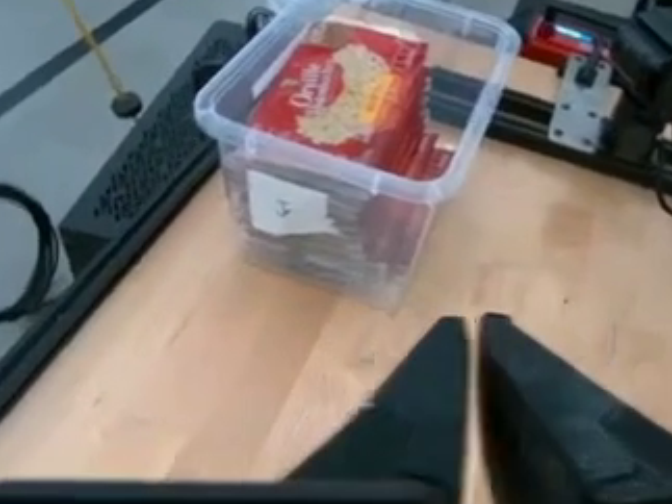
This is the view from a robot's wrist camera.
Q: Work out whether the point at (396, 342) or the point at (127, 23) is the more distant one.
A: point at (127, 23)
Q: What is the depth value of the point at (169, 134) in inches? No need to be exact. Leave out the unit.
A: 42
Q: The point at (140, 309) farther than the point at (452, 473) by in inches? No need to be exact. Leave out the unit.
A: 18
Q: Estimate how far from the lens the point at (100, 113) is. (in inches) No need to be exact. Leave out the unit.
A: 78
Q: Distance from the point at (396, 342) to the point at (169, 134) in inches? No need to be exact. Leave out the unit.
A: 27
Q: Report the depth value at the point at (55, 19). (in inches) No need to be exact. Leave out the unit.
A: 91
Q: How much distance lies between the point at (100, 113) and the point at (55, 19), point to point in inches? No need to be exact. Leave out the unit.
A: 22
Q: How far apart, point to point, are the point at (140, 309) and the point at (452, 473) in inches? No need to be exact. Leave out the unit.
A: 19
